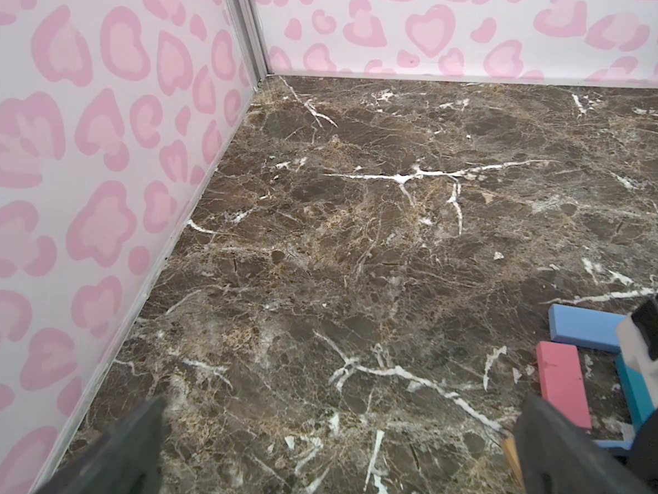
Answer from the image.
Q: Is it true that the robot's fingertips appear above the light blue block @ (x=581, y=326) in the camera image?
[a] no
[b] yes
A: a
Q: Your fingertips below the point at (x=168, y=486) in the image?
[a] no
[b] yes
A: a
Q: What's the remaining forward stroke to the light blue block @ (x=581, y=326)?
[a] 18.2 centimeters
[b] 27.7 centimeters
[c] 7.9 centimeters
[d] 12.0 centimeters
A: a
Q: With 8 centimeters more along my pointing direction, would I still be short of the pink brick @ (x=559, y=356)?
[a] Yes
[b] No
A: a
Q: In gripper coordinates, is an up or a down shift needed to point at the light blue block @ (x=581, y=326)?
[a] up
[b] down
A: b
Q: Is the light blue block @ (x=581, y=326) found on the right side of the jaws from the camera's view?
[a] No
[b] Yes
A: b
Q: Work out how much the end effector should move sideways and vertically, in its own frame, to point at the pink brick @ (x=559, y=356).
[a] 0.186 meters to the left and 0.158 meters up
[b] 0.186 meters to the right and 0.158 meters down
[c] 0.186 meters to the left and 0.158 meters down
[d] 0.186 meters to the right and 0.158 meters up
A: b
